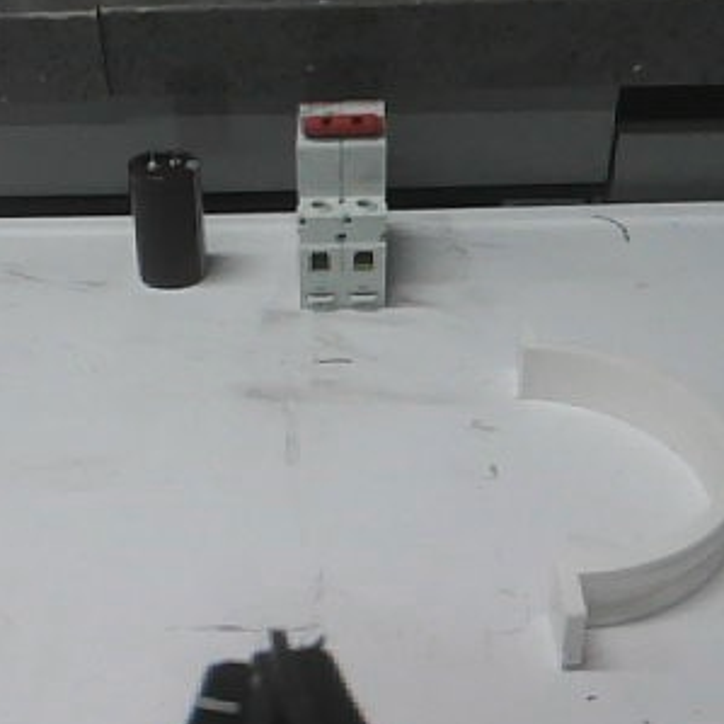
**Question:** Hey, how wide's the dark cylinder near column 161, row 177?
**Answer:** 1.1 inches

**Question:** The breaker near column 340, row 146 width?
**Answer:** 1.3 inches

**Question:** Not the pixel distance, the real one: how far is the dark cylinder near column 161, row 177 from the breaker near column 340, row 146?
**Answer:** 3.0 inches

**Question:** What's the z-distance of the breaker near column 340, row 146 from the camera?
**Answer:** 18.3 inches

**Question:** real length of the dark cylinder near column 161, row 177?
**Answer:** 2.2 inches

